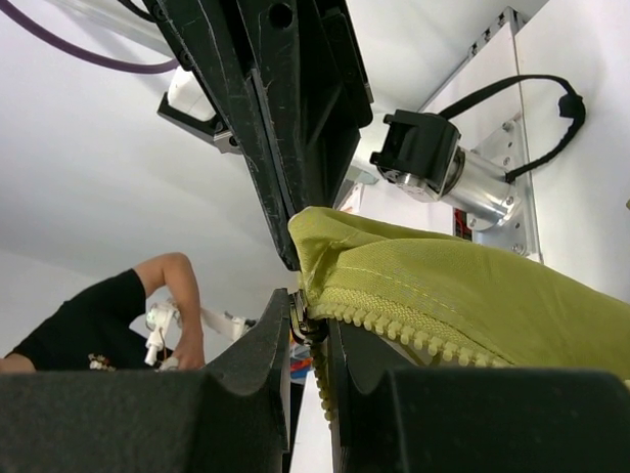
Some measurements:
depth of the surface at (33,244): 184.4 cm
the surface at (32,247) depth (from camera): 187.0 cm
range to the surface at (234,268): 177.2 cm
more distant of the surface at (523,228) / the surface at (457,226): the surface at (457,226)
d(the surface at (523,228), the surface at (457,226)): 12.3 cm
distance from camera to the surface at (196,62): 14.0 cm
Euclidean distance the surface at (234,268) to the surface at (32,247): 97.8 cm
